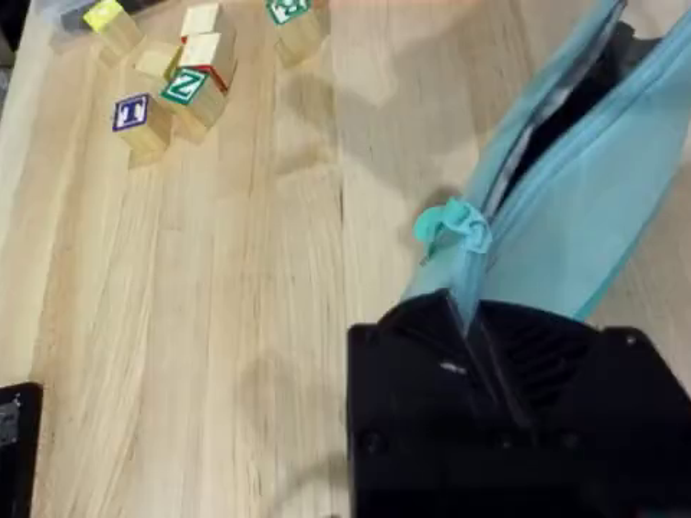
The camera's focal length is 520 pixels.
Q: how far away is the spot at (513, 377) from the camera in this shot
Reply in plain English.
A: In camera coordinates, the spot at (513, 377) has a depth of 5.6 inches.
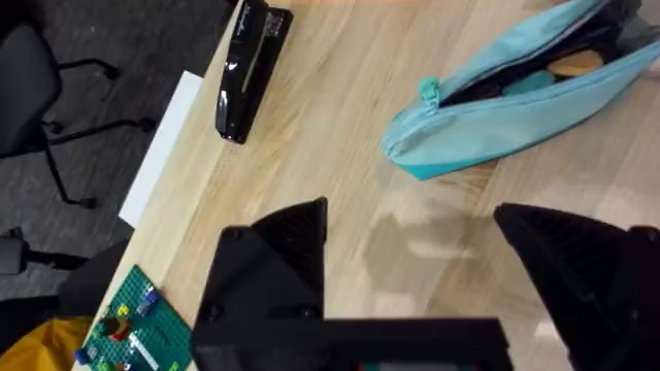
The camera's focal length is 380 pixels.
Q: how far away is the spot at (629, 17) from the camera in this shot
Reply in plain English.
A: In camera coordinates, the spot at (629, 17) has a depth of 12.3 inches.
